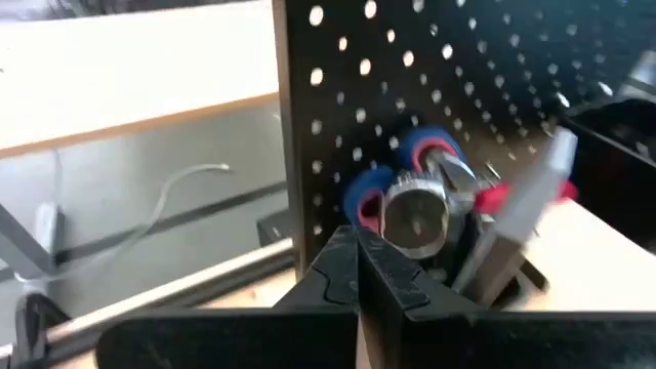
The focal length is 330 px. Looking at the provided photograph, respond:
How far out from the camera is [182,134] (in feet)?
5.804

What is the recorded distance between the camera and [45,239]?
3.928 feet

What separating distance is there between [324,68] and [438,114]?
0.293ft

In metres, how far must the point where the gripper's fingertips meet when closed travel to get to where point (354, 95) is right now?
0.087

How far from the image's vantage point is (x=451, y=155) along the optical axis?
200 mm

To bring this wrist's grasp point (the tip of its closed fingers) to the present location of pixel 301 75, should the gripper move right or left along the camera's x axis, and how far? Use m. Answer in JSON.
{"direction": "left", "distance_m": 0.023}

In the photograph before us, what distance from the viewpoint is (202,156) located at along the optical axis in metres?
1.649

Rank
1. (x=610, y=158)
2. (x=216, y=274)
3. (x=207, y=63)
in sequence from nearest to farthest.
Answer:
(x=610, y=158), (x=216, y=274), (x=207, y=63)

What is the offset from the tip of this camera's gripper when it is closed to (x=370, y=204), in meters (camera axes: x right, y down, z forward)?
(0.015, -0.009, 0.097)

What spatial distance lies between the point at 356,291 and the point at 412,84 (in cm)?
14.4

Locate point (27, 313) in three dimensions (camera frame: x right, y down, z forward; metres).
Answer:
(-0.300, 0.124, 0.325)

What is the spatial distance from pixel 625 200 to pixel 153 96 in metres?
0.781

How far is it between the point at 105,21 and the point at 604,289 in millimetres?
1361

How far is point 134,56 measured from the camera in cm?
84.2

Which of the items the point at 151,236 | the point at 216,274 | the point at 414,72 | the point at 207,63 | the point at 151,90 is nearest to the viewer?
the point at 414,72

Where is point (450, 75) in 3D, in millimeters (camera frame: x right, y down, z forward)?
(69, -65, 192)

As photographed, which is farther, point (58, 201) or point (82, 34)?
point (58, 201)

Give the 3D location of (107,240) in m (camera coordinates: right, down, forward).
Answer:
(-0.863, 0.202, 1.269)

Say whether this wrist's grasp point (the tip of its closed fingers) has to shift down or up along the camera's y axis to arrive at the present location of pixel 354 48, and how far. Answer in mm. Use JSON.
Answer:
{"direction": "up", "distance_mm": 83}

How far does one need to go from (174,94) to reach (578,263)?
77.3 centimetres

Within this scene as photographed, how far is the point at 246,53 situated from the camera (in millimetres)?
861

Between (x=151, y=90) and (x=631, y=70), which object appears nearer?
(x=631, y=70)

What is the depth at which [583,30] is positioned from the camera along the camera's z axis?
22.9 centimetres

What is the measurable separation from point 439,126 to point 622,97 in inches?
7.46

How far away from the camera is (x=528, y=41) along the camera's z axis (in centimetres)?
20.8

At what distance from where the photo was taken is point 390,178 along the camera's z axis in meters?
0.202
